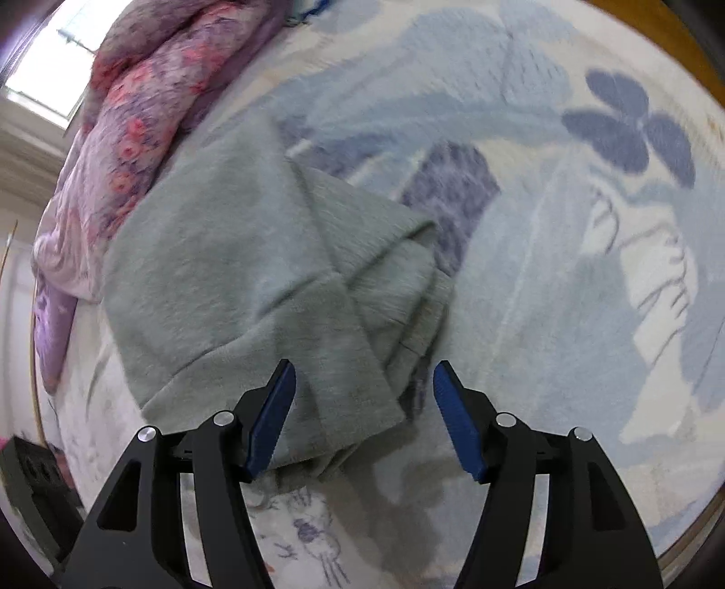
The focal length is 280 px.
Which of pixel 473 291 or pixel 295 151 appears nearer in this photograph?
pixel 473 291

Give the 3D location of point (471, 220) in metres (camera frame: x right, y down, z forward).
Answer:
(0.078, -0.054, 0.188)

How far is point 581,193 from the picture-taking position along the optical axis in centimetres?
15.8

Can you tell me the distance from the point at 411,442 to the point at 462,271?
0.408 feet

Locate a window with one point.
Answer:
(45,68)

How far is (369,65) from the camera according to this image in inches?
10.23

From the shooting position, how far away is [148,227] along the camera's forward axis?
6.07 inches

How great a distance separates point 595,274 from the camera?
149mm

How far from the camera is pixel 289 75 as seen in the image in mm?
312

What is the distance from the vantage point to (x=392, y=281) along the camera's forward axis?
0.161 meters

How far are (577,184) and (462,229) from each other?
0.111 metres

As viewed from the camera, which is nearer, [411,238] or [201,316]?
[201,316]

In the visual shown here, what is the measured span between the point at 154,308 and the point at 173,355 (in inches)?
1.44

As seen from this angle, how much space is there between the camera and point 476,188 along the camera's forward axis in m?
0.190

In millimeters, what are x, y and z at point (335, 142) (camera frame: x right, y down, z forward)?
(-29, -151, 244)

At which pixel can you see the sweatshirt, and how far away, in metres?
(226, 271), 0.151 metres

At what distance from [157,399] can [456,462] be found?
203mm

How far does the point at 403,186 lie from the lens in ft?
0.690

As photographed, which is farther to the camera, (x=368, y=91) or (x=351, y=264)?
(x=368, y=91)
